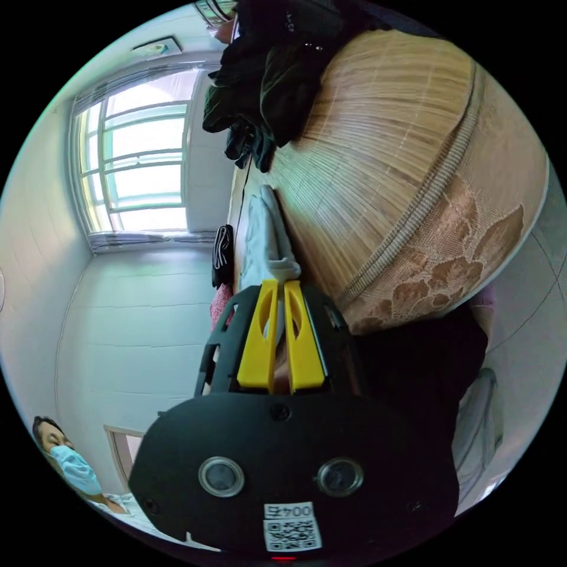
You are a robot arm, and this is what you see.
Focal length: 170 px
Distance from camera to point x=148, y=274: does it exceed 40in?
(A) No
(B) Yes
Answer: B
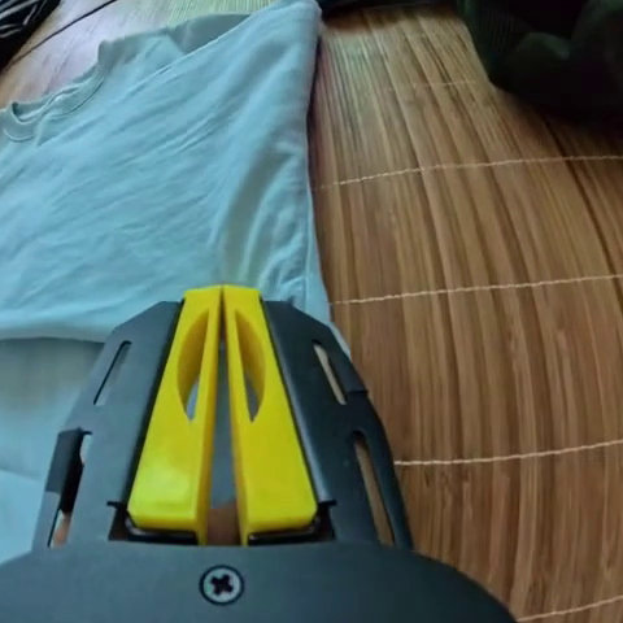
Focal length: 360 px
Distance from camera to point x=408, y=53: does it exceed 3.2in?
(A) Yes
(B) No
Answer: A
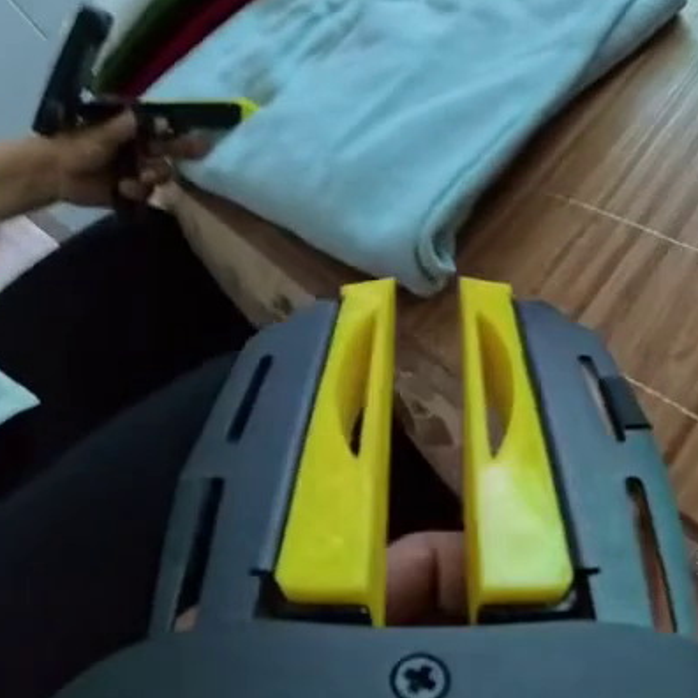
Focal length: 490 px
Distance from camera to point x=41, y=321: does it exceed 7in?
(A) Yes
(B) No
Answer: A
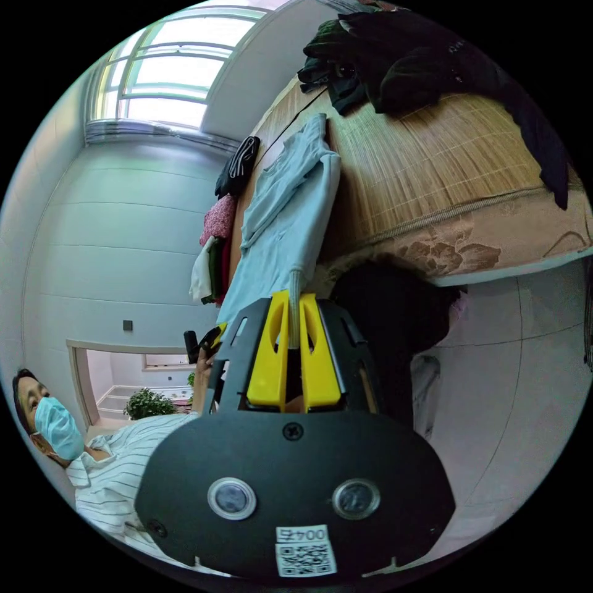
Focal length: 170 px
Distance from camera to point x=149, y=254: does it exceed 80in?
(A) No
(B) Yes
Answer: A
